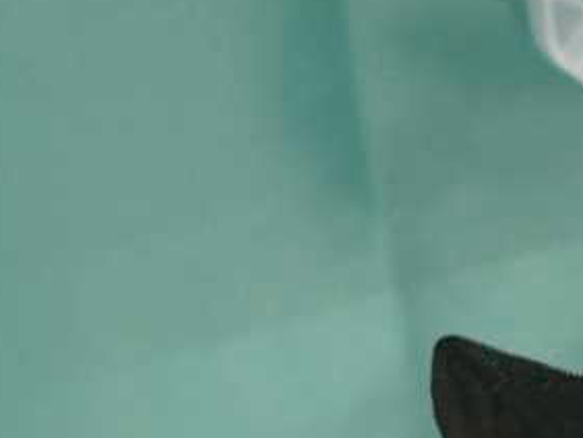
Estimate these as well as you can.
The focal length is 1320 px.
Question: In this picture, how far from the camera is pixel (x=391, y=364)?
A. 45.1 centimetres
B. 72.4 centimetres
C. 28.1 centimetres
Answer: A. 45.1 centimetres

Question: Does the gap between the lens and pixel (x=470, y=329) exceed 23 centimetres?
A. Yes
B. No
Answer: A. Yes

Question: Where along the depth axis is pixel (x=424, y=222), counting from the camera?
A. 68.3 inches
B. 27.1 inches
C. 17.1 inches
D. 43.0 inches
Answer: C. 17.1 inches

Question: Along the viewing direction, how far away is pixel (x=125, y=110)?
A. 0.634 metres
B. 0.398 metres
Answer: B. 0.398 metres

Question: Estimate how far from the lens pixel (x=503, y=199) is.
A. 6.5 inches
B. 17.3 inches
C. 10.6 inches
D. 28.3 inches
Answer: B. 17.3 inches

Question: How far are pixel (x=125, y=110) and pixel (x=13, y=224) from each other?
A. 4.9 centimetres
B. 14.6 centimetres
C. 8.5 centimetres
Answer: A. 4.9 centimetres

